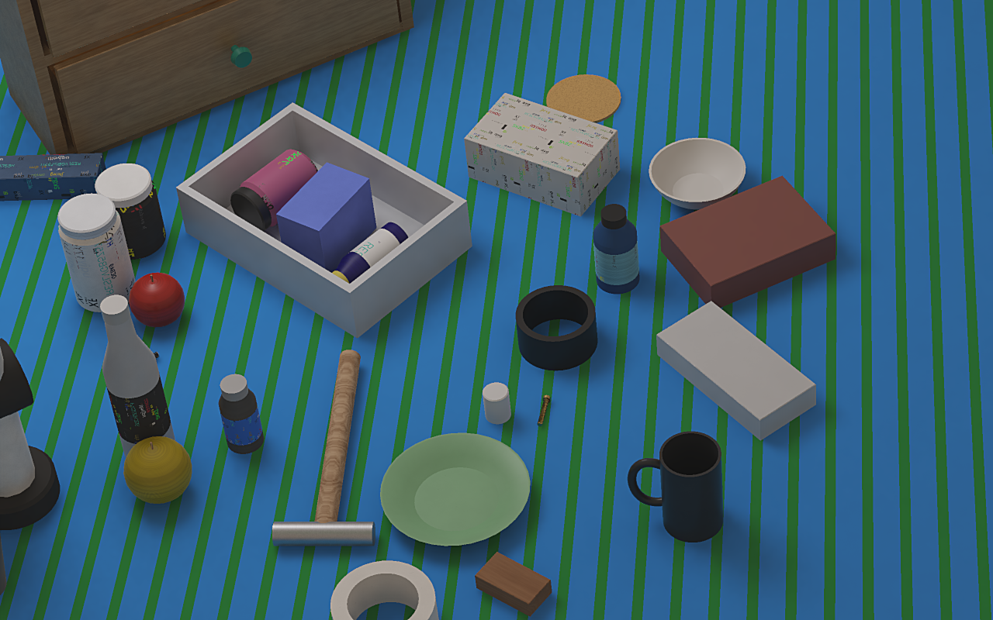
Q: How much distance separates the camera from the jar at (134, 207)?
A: Its depth is about 10.6 feet.
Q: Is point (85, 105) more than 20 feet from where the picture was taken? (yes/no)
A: no
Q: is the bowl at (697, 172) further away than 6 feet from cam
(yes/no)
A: yes
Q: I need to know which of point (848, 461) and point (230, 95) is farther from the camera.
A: Point (230, 95) is the more distant one.
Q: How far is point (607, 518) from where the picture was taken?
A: 9.6 feet.
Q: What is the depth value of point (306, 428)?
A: I'd estimate 10.1 feet.
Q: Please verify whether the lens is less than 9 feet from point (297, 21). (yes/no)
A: no
